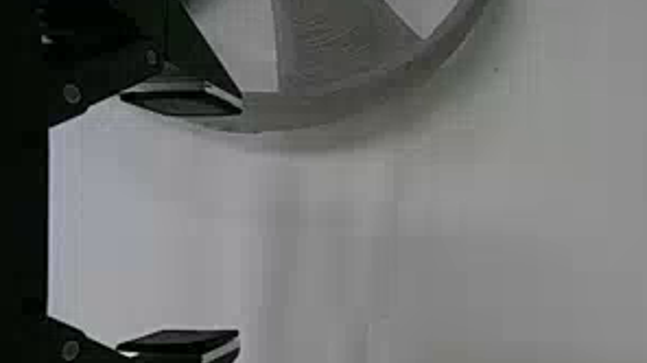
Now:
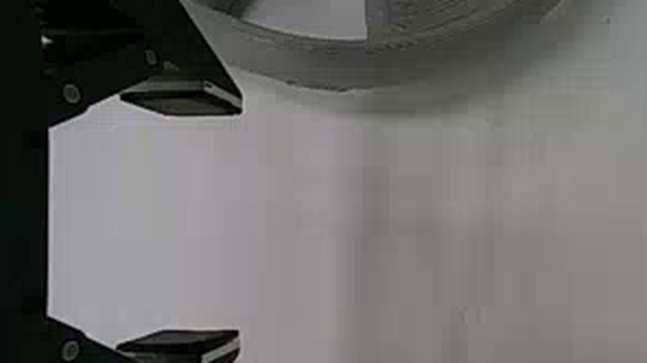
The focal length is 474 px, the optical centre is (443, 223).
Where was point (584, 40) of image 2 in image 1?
[475, 87]
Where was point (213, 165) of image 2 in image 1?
[129, 198]
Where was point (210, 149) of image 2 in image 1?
[126, 184]
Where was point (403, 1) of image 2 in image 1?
[311, 52]
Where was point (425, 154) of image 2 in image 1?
[333, 187]
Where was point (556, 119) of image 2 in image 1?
[450, 155]
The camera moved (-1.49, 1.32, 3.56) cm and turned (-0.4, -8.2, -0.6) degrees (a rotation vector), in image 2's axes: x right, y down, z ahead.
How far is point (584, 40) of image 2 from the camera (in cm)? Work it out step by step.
Same point in image 1: (475, 87)
Lens distortion: small
With the camera's turn undone = (475, 87) rotated by (0.4, 8.2, 0.6) degrees = (546, 81)
Parallax in y = 81 − 40 = 41 px
Pixels from centre = 81 − 223 = -142 px
Depth = (focal length × move down − pixels from centre × move ahead) / parallax = (474 × 1.32 − (-142) × 3.56) / 41 = (625.68 − (-505.52)) / 41 = 1131.2 / 41 = 27.6 cm
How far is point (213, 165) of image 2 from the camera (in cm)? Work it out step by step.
Same point in image 1: (129, 198)
Lens distortion: small
With the camera's turn undone = (129, 198) rotated by (0.4, 8.2, 0.6) degrees = (219, 194)
Parallax in y = 194 − 165 = 29 px
Pixels from centre = 194 − 223 = -29 px
Depth = (focal length × move down − pixels from centre × move ahead) / parallax = (474 × 1.32 − (-29) × 3.56) / 29 = (625.68 − (-103.24)) / 29 = 728.92 / 29 = 25.1 cm
